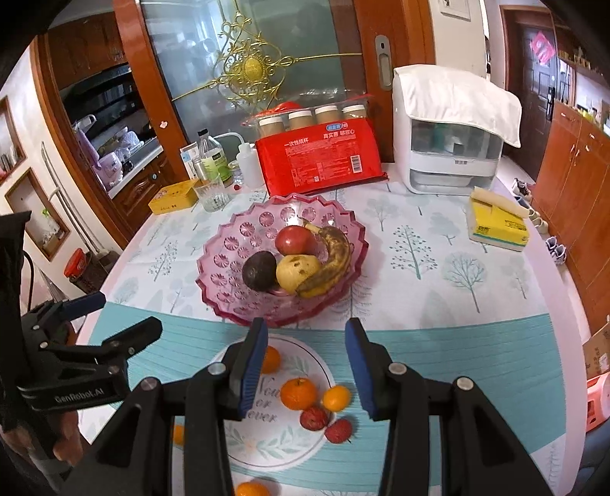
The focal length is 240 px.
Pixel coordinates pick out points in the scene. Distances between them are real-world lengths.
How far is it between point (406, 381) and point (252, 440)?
0.280 m

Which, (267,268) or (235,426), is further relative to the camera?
(267,268)

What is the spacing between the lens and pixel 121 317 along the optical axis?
1.326ft

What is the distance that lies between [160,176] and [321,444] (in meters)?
1.906

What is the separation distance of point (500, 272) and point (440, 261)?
0.129 metres

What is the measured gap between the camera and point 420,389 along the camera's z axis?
0.059 meters

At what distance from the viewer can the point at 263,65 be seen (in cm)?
49.9

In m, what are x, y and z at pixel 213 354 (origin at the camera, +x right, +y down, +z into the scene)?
(-0.146, 0.166, 0.323)

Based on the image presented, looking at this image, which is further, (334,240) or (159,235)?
(159,235)

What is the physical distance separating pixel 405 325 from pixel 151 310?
0.479 m

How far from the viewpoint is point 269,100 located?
0.583m

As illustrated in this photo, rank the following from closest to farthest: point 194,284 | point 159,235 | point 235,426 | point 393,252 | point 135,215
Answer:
point 235,426, point 393,252, point 194,284, point 159,235, point 135,215

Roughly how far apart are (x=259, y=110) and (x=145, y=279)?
566mm

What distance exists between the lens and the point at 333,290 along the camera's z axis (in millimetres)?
303

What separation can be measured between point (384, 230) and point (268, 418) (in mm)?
384

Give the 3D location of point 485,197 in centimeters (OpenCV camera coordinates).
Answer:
(35.1, -10.4, 35.1)

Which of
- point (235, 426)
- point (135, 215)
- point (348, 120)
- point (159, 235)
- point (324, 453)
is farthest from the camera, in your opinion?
point (135, 215)

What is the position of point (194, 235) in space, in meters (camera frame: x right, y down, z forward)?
(-0.279, -0.033, 0.549)

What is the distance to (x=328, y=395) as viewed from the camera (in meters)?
0.237

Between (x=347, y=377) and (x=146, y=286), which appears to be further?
(x=146, y=286)

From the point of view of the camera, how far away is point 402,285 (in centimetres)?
35.3

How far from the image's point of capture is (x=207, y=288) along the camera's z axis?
334 millimetres

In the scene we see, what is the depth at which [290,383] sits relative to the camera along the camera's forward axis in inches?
9.75
